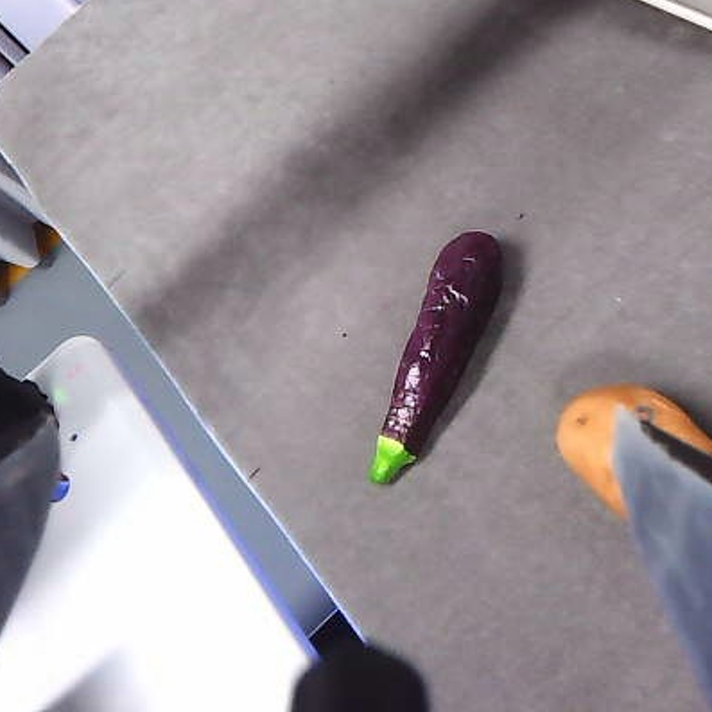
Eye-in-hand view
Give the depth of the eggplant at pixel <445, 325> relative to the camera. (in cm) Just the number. 48.9
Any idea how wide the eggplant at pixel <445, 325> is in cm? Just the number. 3.9
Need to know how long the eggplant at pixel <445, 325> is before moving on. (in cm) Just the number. 16.2
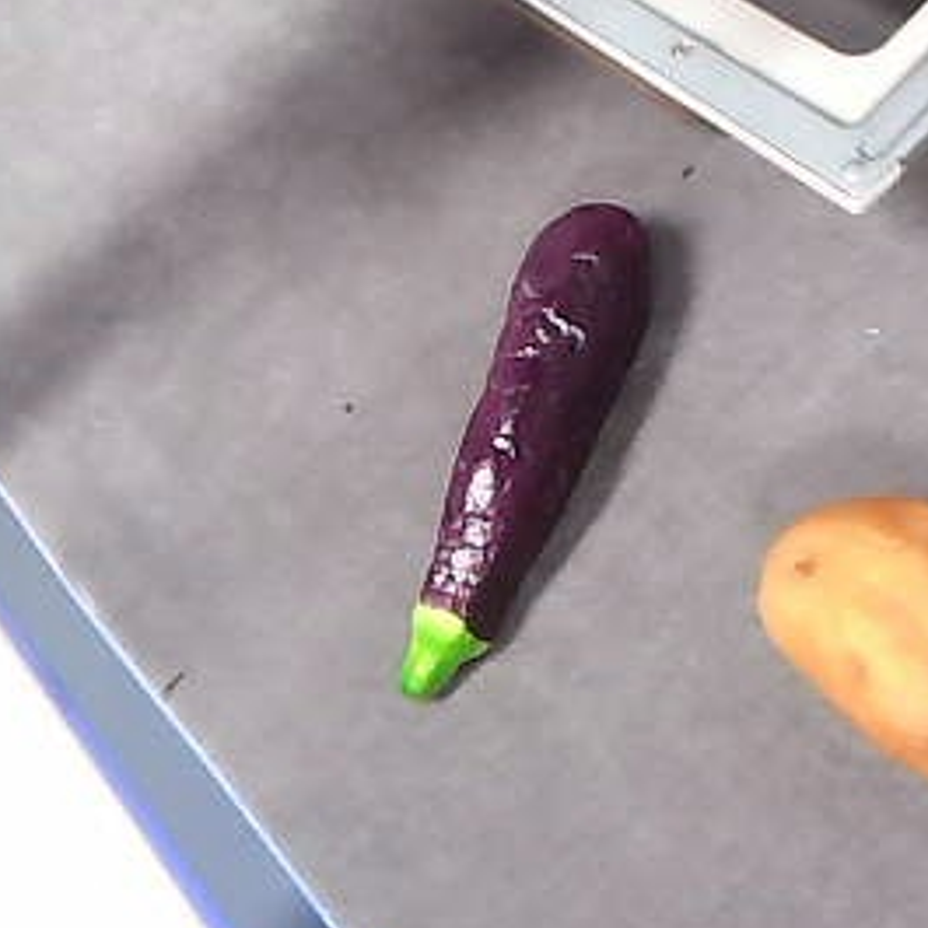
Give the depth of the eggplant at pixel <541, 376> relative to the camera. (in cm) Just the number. 49.2
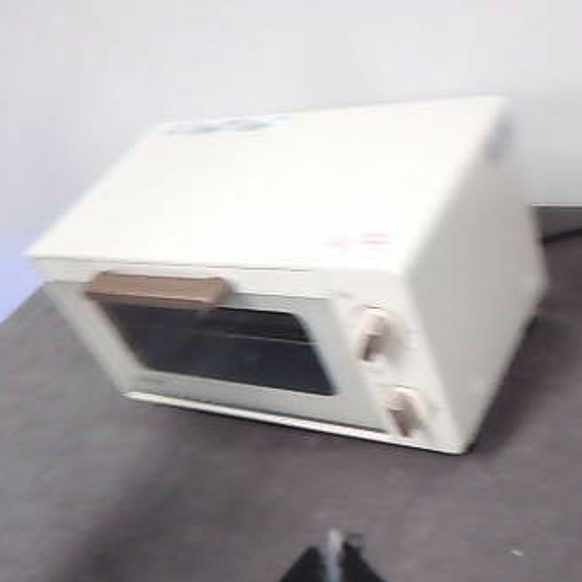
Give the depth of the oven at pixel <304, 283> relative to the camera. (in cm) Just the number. 53.3
